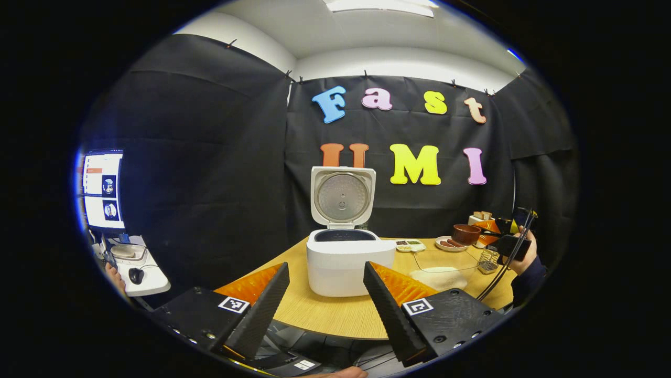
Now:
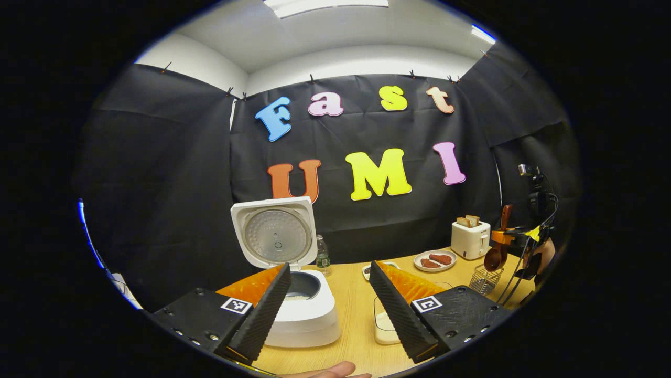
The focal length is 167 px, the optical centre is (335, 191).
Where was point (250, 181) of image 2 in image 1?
[303, 155]
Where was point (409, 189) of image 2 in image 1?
[438, 181]
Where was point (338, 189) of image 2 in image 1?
[380, 171]
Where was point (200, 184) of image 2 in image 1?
[257, 151]
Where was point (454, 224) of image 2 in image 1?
[471, 217]
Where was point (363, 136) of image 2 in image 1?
[406, 131]
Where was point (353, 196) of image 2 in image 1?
[392, 180]
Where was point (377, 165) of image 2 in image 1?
[415, 157]
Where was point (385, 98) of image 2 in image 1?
[428, 102]
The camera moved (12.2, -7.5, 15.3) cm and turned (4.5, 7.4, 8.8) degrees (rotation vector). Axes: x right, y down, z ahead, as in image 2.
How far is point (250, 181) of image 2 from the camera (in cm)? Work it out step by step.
Match in image 1: (303, 155)
Lens distortion: too large to triangulate
Depth ≈ 92.5 cm
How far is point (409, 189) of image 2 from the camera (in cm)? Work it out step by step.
Match in image 1: (438, 181)
Lens distortion: too large to triangulate
Depth ≈ 88.6 cm
